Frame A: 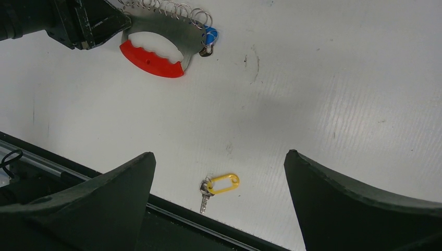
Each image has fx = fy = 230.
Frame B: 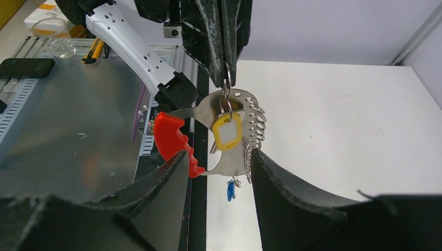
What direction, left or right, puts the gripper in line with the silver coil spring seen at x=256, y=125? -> Right
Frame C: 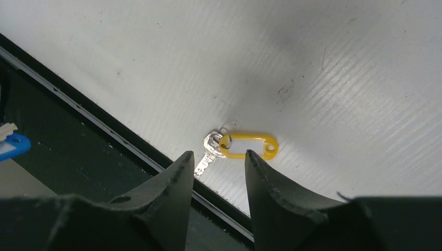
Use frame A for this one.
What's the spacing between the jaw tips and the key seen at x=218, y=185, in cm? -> 18 cm
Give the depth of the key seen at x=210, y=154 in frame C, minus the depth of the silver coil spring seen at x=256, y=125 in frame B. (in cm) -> 4 cm
